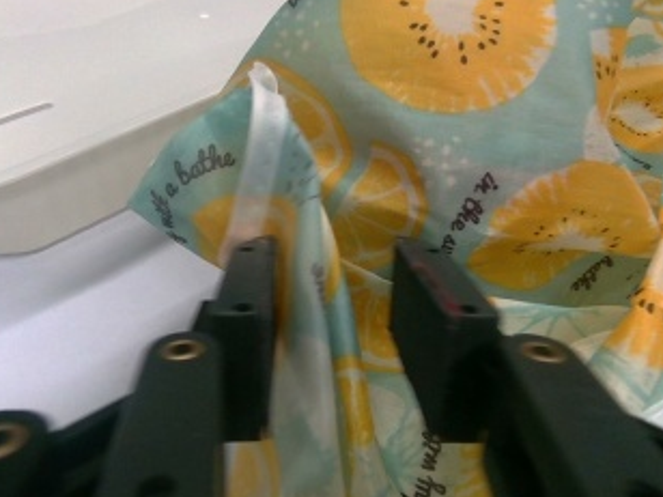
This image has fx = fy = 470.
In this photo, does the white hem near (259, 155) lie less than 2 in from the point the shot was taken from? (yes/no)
no

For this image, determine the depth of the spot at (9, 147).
Maybe 17.1 cm.

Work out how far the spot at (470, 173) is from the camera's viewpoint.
Depth: 12.0 cm.

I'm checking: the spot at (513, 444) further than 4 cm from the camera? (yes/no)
yes

